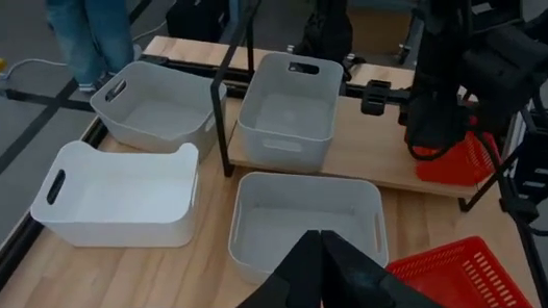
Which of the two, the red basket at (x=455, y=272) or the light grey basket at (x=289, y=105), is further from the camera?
the light grey basket
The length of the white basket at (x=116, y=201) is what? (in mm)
206 mm
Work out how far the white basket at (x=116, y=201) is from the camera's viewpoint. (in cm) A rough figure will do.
52 cm
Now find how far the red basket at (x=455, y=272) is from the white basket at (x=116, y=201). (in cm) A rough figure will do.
52 cm
